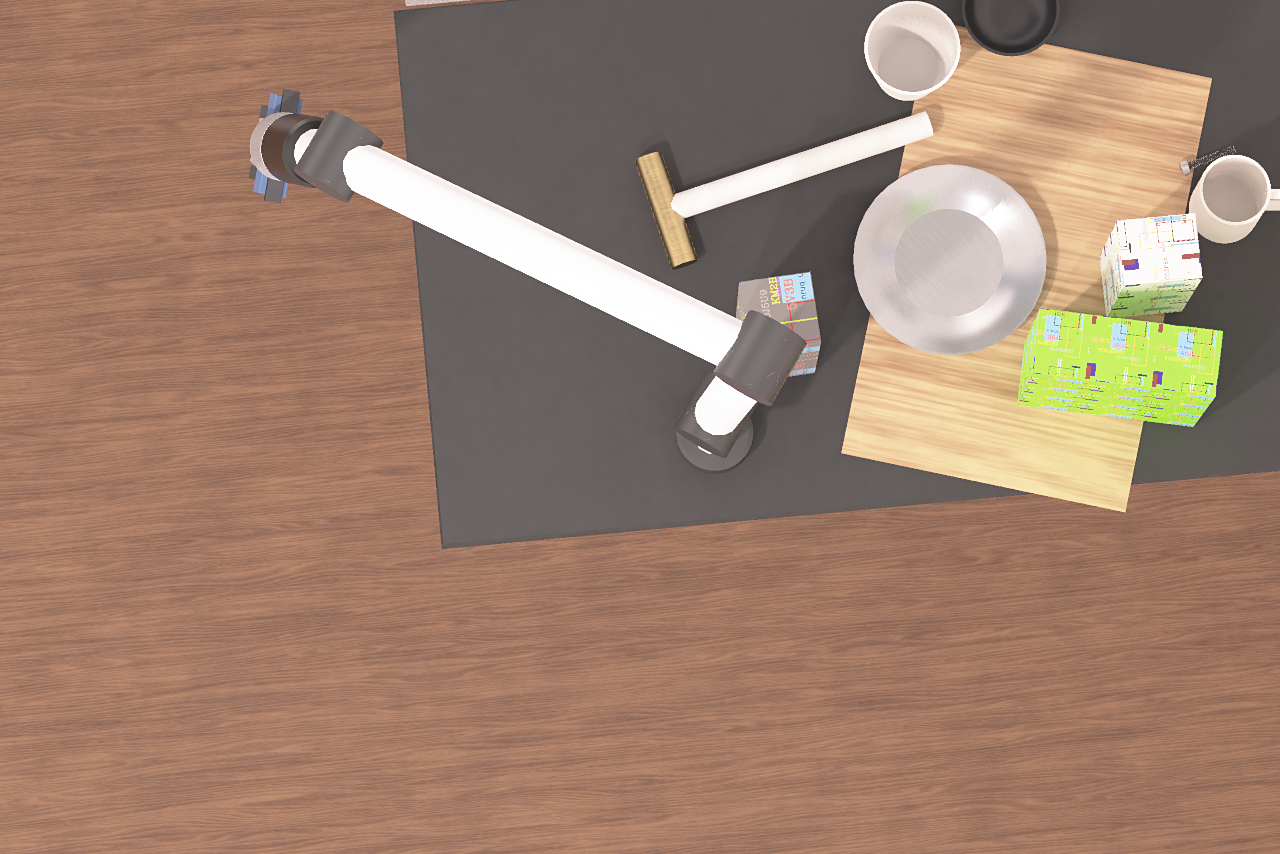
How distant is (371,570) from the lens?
613.4 centimetres

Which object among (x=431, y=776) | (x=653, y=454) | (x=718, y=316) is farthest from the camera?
(x=431, y=776)

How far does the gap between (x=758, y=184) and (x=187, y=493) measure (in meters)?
1.142

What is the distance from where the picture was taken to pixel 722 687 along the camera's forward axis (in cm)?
611.6

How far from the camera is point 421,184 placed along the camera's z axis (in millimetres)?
4727

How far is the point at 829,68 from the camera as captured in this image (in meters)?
5.277

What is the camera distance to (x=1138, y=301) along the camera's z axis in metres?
5.152

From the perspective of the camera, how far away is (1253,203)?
5254mm

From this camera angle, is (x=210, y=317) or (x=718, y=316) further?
(x=210, y=317)

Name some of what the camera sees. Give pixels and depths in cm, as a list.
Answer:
- box (1150, 265): 504.6 cm

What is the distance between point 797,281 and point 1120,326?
29.8 centimetres

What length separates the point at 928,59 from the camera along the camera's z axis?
17.296ft

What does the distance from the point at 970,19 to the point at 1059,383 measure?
0.411 m

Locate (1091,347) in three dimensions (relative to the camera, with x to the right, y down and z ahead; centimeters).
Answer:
(41.2, -7.3, 502.4)

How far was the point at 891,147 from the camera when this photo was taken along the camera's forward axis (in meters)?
5.246

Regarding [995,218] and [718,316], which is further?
[995,218]

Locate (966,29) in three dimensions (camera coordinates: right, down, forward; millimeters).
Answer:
(313, -381, 5280)

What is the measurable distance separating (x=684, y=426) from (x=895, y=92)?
39.3cm
